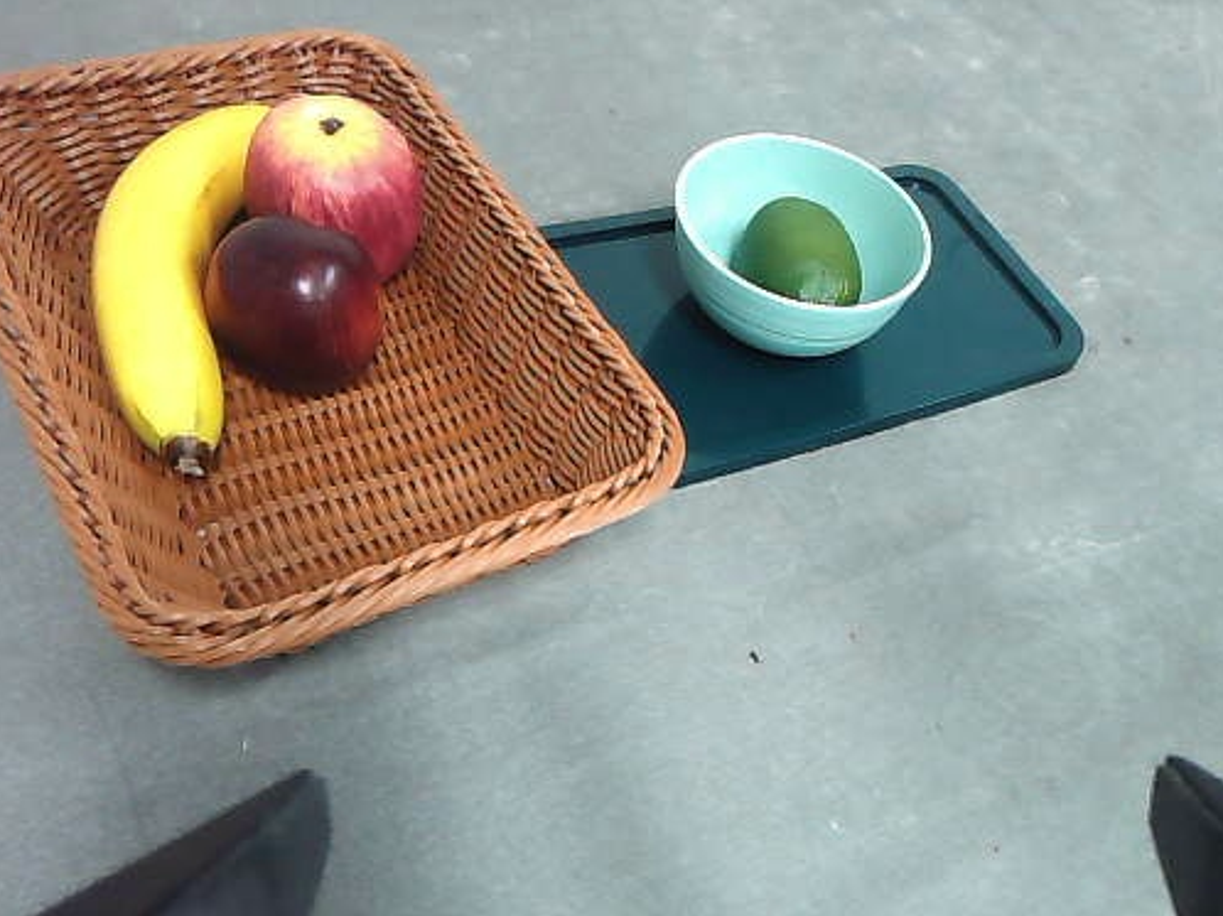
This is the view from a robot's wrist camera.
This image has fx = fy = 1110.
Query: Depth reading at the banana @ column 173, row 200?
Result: 43.2 centimeters.
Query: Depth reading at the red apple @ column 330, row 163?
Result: 43.1 centimeters.
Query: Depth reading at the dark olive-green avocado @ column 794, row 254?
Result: 50.9 centimeters.
